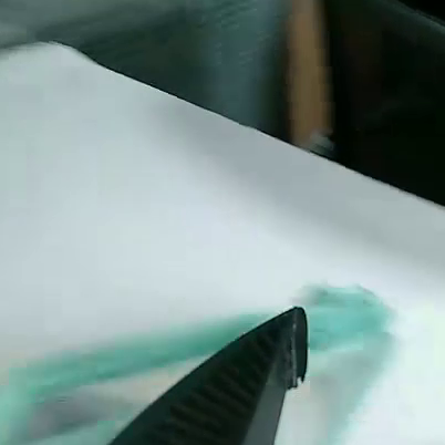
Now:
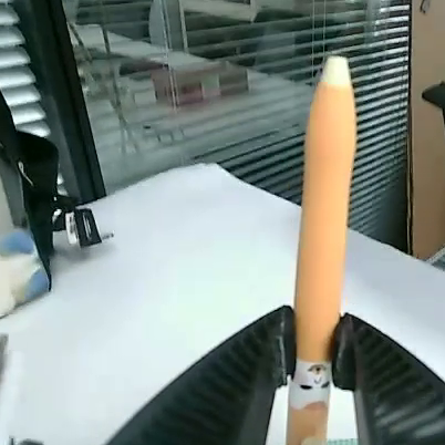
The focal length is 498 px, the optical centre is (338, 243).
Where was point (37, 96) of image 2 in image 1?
out of view
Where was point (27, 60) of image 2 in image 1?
out of view
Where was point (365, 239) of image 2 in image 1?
[237, 128]
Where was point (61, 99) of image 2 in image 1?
out of view
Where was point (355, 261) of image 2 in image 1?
[228, 152]
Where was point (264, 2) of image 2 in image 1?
out of view
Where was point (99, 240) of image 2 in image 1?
out of view
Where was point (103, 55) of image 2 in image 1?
out of view
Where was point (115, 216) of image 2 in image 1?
out of view
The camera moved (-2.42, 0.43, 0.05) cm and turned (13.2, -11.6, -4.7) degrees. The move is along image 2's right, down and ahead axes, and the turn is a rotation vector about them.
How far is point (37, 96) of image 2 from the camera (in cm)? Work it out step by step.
Same point in image 1: out of view, so can't triangulate
Depth by eye ≈ 65.5 cm
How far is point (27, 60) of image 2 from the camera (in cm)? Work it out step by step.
Same point in image 1: out of view, so can't triangulate
Depth by eye ≈ 63.3 cm
